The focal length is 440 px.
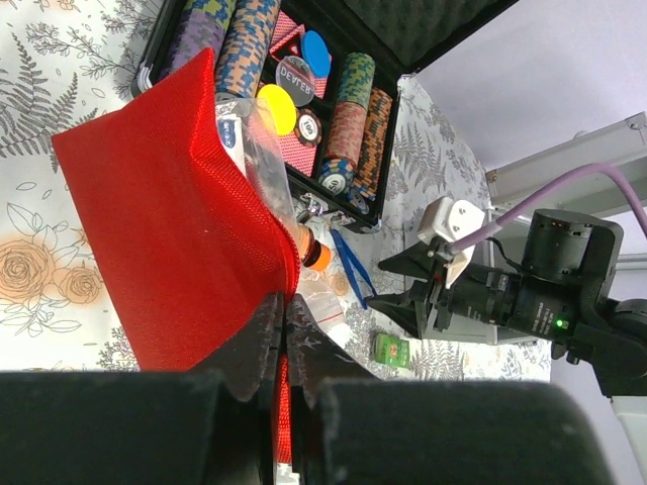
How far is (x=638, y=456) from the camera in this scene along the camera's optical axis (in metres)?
0.38

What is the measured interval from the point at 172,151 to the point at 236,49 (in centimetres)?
25.4

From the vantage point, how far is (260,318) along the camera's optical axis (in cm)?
11.2

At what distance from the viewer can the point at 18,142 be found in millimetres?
281

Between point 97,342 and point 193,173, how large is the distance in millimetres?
216

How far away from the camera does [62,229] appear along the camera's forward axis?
0.969ft

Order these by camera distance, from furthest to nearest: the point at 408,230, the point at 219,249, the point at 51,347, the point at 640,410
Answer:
the point at 408,230, the point at 640,410, the point at 51,347, the point at 219,249

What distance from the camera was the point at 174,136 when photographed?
0.16 m

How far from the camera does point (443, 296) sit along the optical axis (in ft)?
1.39

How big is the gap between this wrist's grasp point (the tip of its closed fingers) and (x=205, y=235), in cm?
3.8

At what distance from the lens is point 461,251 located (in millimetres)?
384

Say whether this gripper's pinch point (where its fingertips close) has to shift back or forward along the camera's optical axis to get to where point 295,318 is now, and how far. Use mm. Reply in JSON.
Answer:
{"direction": "back", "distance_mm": 35}

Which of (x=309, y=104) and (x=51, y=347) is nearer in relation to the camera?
(x=51, y=347)

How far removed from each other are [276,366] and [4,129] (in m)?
0.30

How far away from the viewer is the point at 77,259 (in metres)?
0.30

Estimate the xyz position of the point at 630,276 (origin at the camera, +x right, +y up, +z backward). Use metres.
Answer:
(0.655, -0.073, -0.976)

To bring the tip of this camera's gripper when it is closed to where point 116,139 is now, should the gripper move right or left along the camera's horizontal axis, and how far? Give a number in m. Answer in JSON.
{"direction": "left", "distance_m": 0.073}

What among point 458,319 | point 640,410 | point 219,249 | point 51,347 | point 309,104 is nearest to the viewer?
point 219,249

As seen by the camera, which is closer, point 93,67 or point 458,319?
point 93,67

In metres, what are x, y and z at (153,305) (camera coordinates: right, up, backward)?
(-0.074, -0.027, -0.183)

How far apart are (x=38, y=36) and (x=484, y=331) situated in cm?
51.2

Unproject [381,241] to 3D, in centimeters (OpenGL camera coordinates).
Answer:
(7.4, 0.1, -56.9)

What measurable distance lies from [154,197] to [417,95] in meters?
0.58

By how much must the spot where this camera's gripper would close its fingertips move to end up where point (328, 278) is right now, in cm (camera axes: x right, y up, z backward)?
(1.8, -2.0, -34.2)

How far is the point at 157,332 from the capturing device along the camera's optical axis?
0.605ft

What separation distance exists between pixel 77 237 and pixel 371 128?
341mm

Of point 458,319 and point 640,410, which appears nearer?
point 640,410
